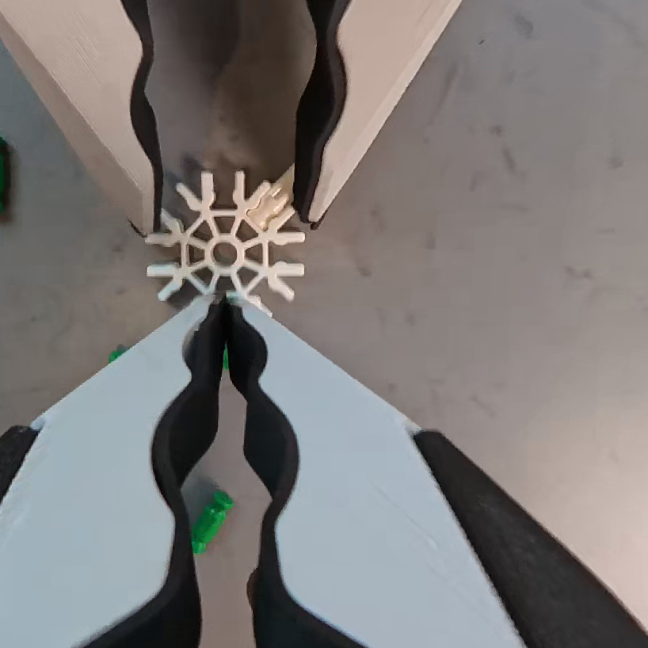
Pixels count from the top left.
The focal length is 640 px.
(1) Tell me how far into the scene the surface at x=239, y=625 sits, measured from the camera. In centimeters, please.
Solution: 17.5cm.
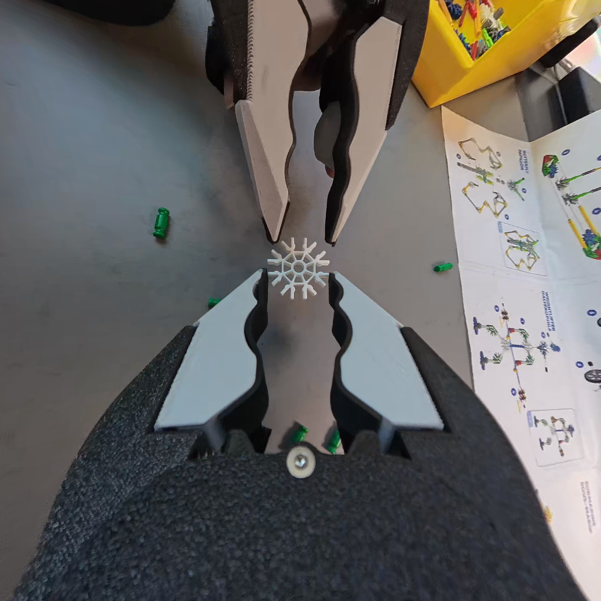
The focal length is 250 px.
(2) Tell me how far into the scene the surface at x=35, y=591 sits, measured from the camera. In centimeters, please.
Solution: 4.0cm.
